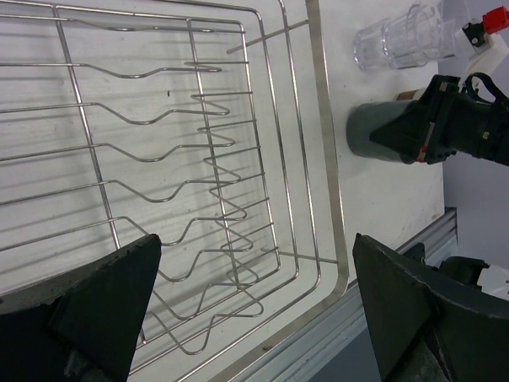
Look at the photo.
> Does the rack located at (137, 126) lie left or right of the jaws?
left
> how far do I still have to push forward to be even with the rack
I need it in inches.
6.8 in
